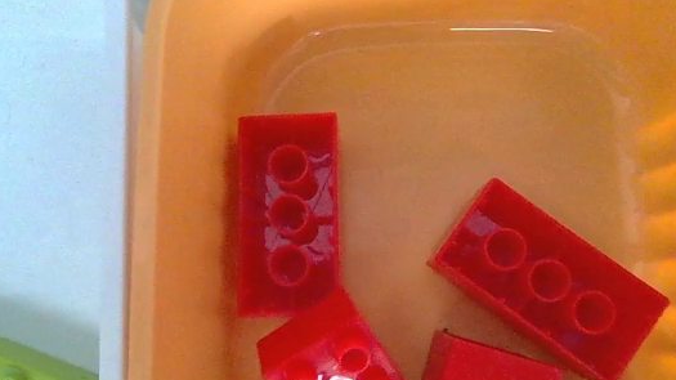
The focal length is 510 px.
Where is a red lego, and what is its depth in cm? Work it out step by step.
Pixel: (510, 256)
Edge pixels: (459, 221), (638, 347)
Apparent span = sqrt((638 - 459)**2 + (347 - 221)**2) = 219 px
Physical span ~ 6.3 cm
Distance = focal length * physical span / apparent span = 510 * 6.3 / 219 = 14.7 cm
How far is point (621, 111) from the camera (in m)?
0.17
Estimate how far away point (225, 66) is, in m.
0.15
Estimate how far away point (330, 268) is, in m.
0.16
